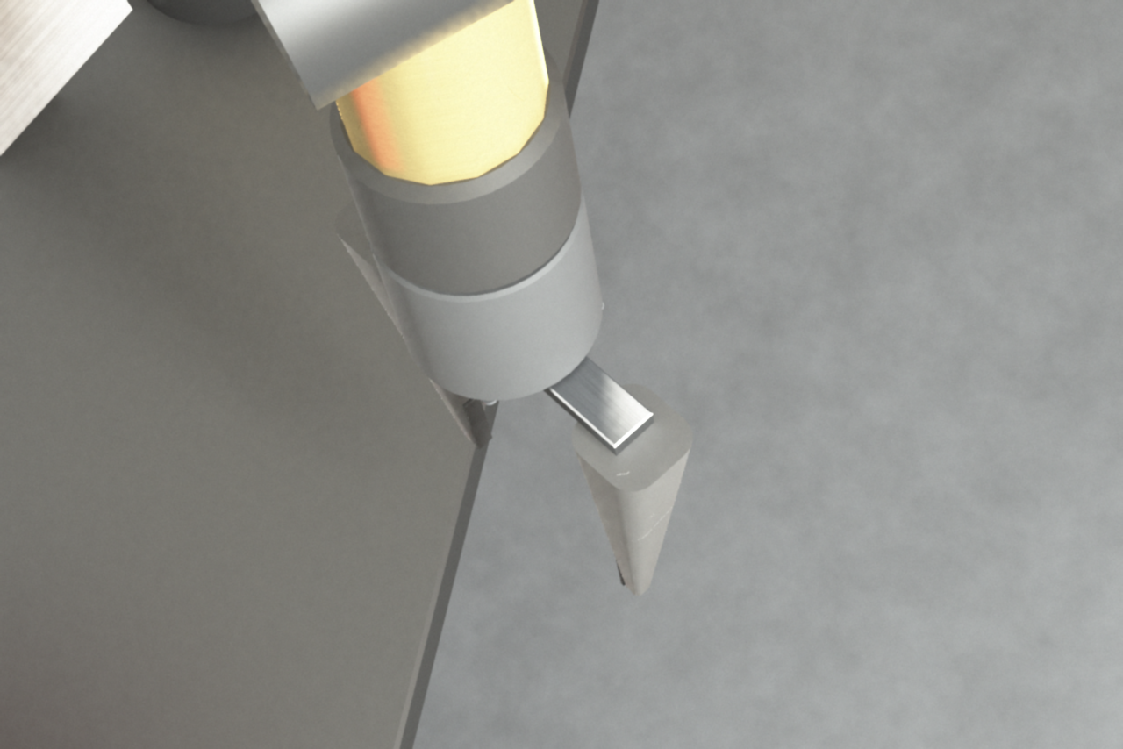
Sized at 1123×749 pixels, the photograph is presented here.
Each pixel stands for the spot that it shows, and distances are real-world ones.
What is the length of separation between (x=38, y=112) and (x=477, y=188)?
0.480m

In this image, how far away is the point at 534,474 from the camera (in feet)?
4.677

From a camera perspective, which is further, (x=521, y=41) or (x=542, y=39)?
(x=542, y=39)

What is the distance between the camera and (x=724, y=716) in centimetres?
135.4

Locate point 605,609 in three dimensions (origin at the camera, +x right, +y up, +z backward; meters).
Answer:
(0.034, -0.181, -1.387)

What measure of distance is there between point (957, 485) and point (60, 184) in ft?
2.604

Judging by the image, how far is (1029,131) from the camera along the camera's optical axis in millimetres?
1471

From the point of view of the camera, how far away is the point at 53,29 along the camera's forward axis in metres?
0.811

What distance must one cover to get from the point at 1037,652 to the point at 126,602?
79.9 centimetres

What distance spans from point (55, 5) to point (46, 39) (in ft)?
0.058

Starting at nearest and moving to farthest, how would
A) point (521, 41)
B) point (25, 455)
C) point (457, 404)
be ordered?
point (521, 41) < point (457, 404) < point (25, 455)

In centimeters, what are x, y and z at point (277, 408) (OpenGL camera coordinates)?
(-12.3, -1.5, -78.4)

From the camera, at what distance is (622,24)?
153.8 cm

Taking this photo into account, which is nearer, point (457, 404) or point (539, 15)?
point (457, 404)

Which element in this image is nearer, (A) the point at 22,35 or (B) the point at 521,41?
(B) the point at 521,41

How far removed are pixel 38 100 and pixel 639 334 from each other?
0.695 metres

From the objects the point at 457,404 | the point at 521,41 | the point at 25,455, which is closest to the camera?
the point at 521,41

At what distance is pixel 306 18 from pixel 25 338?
19.66 inches

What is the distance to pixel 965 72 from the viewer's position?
1.493m

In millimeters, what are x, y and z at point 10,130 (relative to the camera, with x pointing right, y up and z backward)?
(-253, 112, -829)

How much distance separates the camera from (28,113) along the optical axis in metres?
0.833

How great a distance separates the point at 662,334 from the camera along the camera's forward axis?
4.758ft

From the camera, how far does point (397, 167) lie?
419 mm
